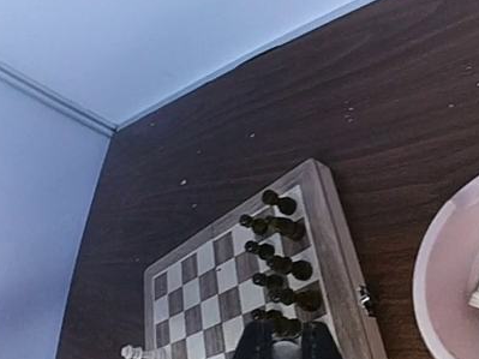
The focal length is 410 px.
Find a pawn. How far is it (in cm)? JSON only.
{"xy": [286, 204], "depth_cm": 36.0}
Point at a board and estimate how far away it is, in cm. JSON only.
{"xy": [203, 295], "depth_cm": 39.1}
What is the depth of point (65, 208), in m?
0.789
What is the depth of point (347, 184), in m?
0.367
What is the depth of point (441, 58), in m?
0.355
